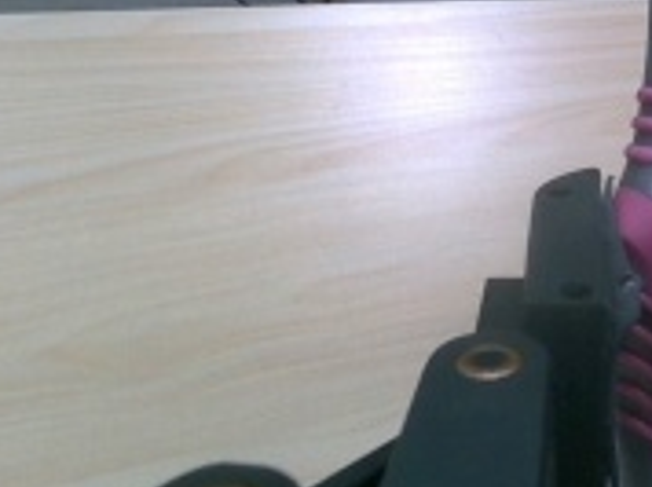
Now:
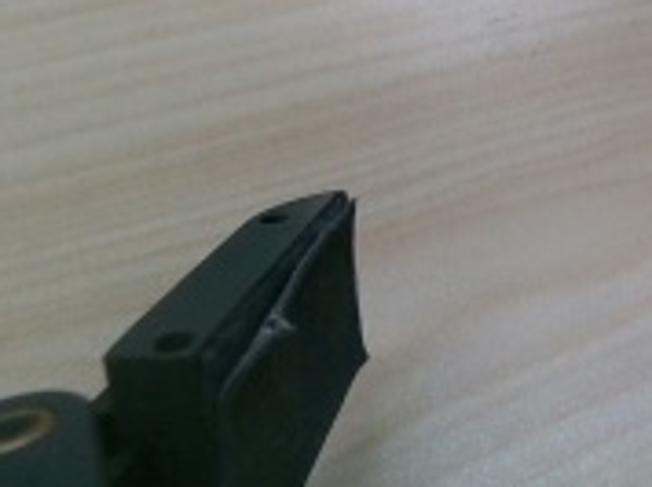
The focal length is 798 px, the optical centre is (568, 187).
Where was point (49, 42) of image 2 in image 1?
out of view
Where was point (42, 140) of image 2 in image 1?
out of view
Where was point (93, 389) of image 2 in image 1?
on the gripper
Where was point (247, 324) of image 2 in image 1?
on the gripper
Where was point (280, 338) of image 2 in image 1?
on the gripper
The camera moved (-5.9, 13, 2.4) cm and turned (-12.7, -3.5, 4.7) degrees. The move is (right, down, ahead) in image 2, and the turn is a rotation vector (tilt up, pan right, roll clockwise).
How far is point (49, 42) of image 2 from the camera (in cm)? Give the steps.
Match in image 1: out of view, so can't triangulate
Estimated depth ≈ 14.7 cm
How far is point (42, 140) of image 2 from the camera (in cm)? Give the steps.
Match in image 1: out of view, so can't triangulate
Estimated depth ≈ 13.5 cm
